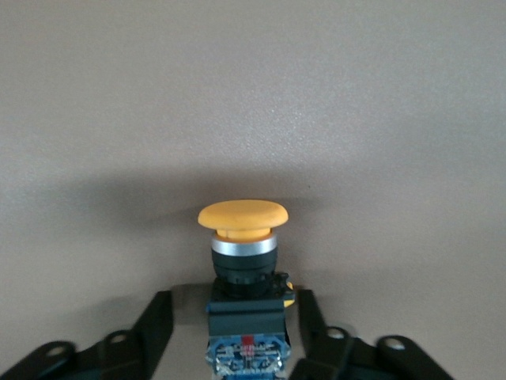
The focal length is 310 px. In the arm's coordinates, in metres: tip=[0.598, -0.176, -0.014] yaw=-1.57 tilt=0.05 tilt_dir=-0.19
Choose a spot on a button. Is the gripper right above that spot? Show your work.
Button: at (243, 270)
Going straight down, the gripper lands at: (234, 302)
Offset right in the picture ≈ 0.006 m
Offset up in the picture ≈ 0.027 m
Picture right, in the arm's axes = (cos(yaw), sin(yaw)) = (cos(-1.57), sin(-1.57)) = (0.001, -1.000)
Picture up, in the arm's axes = (-sin(yaw), cos(yaw)) = (1.000, 0.001)
Move = offset right * picture right + offset up * picture up = 0.006 * (0.001, -1.000) + 0.027 * (1.000, 0.001) = (0.027, -0.006) m
New position = tip + move = (0.598, -0.176) + (0.027, -0.006) = (0.625, -0.182) m
Length of the move = sqrt(0.027^2 + (-0.006)^2) = 0.028 m
Lined up (within 0.02 m)? 0.028 >= 0.02, so no
